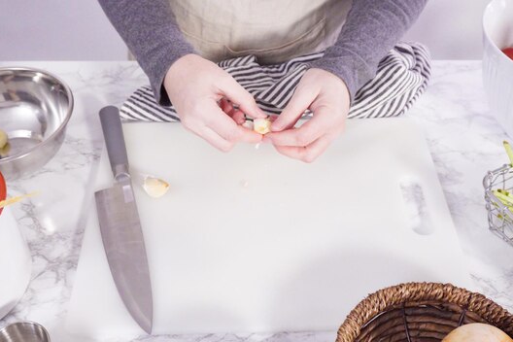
Tip to tip, the santoku knife measures about 28.7 cm.
In camera coordinates, the gray knife handle has a depth of 115.5 cm.
The santoku knife at x=122, y=226 lies at a distance from the gray knife handle at x=115, y=140 of about 13.5 cm.
